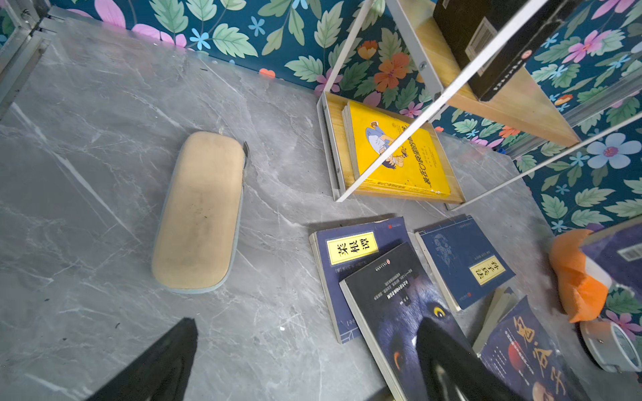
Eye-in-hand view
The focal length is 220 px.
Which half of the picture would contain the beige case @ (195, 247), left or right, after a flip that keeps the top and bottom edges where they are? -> right
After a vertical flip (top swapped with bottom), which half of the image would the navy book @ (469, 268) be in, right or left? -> right
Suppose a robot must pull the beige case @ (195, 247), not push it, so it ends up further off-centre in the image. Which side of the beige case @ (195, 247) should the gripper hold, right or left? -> left
